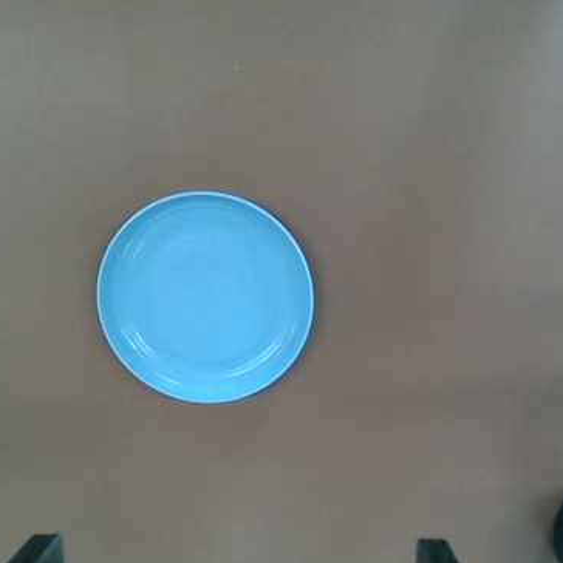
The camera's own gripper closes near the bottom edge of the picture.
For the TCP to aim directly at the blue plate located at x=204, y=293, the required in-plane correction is 61mm to the left and 52mm up.
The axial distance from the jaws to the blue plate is 409mm.
